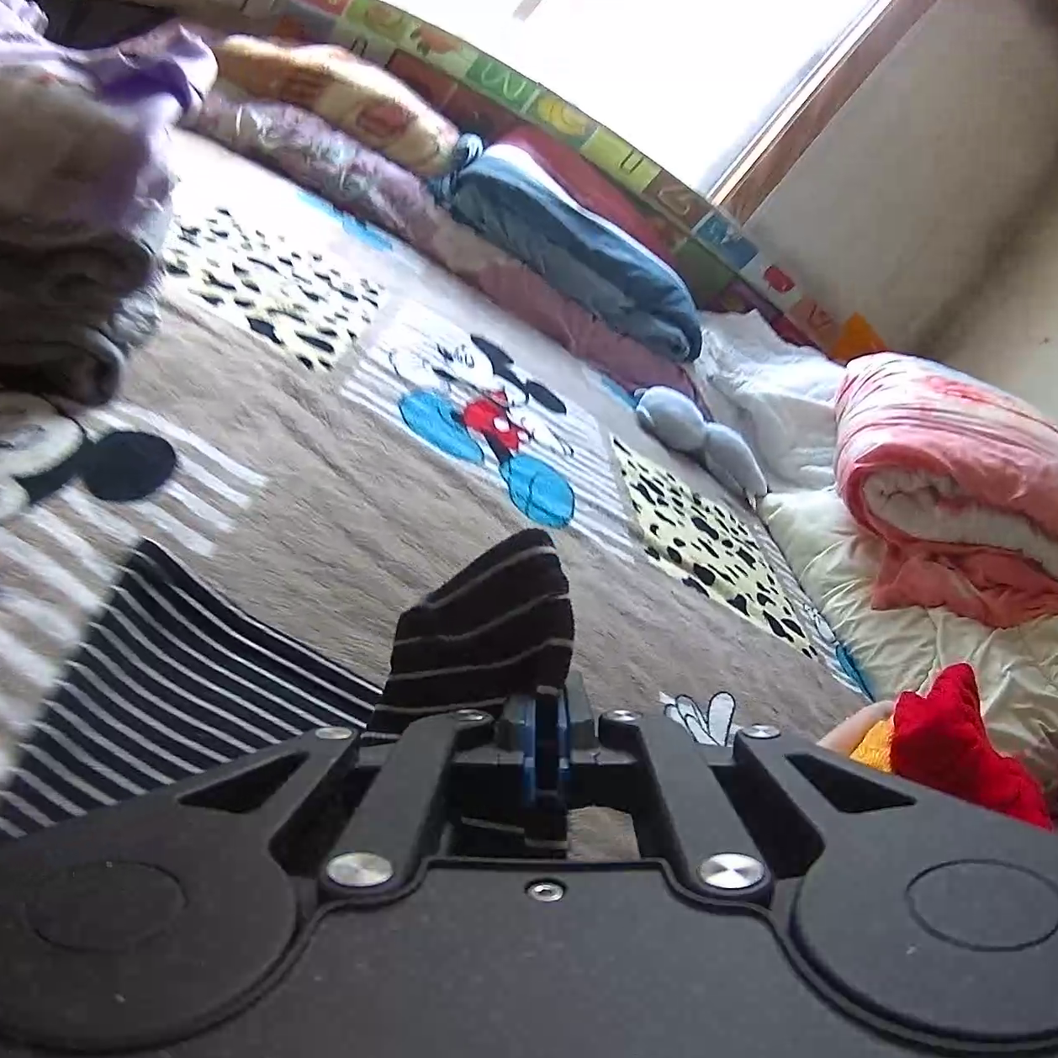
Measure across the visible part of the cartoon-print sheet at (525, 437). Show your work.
Physical size ≈ 30.5 cm
Endpoints: (374, 342), (622, 499)
Size in pixels = √((622 - 374)² + (499 - 342)²) = 294 px
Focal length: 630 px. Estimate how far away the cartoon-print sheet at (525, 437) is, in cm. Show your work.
Distance from the camera = focal length · physical size / size in pixels = 630 · 30.5 / 294 = 65.4 cm
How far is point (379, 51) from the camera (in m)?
1.093
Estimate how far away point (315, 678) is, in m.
0.266
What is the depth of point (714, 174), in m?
1.401
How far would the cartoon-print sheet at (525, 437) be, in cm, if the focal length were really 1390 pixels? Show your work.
Distance from the camera = focal length · physical size / size in pixels = 1390 · 30.5 / 294 = 144.2 cm
